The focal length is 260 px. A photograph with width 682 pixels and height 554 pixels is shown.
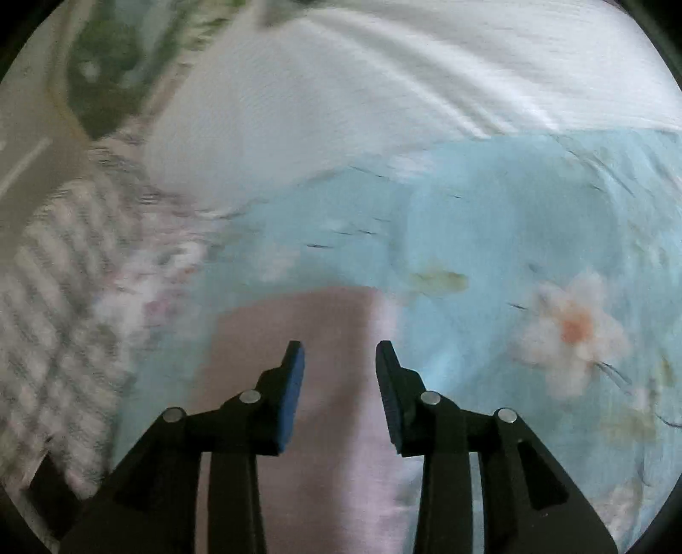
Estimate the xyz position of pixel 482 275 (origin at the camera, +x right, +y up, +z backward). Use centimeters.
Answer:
(13.4, 0.7, -22.0)

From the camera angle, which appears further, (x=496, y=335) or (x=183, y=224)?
(x=183, y=224)

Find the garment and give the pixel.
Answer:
(298, 323)

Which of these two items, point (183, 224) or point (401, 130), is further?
point (183, 224)

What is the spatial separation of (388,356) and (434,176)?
0.28m

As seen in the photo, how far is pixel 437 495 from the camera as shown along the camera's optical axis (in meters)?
0.04

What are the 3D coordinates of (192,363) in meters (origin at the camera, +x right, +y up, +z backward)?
(-0.240, -0.133, -0.365)

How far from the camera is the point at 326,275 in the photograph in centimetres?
32.4

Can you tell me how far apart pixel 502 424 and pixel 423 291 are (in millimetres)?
193

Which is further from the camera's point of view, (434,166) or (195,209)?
(195,209)

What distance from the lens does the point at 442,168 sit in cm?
30.9

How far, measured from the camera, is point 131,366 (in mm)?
446

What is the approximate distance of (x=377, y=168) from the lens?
1.215ft

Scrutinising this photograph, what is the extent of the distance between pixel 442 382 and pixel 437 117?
336 mm

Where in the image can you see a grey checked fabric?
(55, 299)

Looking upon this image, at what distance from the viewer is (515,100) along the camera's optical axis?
0.762 ft

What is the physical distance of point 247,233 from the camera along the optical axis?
499 mm

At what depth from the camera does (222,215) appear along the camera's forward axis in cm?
58.3

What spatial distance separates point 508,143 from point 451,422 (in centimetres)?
37.1
